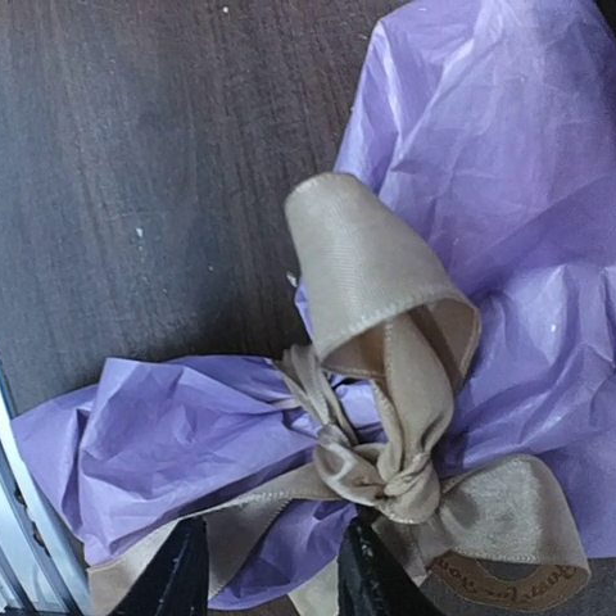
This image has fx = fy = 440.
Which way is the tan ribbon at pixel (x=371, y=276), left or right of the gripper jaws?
right
